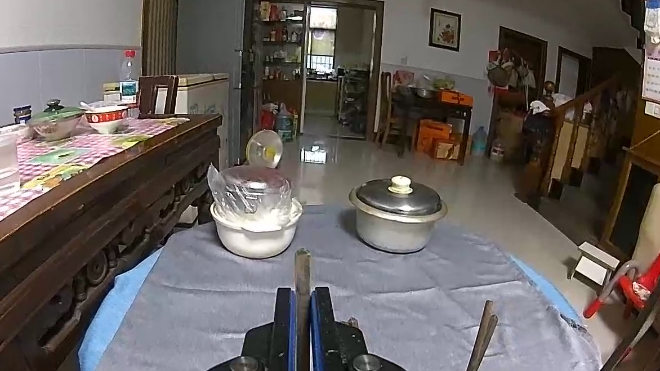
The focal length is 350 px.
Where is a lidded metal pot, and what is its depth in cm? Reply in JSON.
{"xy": [397, 217], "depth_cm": 67.1}
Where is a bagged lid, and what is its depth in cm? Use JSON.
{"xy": [256, 187], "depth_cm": 62.8}
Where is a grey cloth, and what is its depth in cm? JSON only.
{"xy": [410, 301], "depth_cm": 56.5}
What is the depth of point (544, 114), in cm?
250.3
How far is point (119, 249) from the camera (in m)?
0.585
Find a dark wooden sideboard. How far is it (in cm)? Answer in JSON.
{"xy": [44, 239], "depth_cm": 36.0}
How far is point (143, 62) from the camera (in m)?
2.360
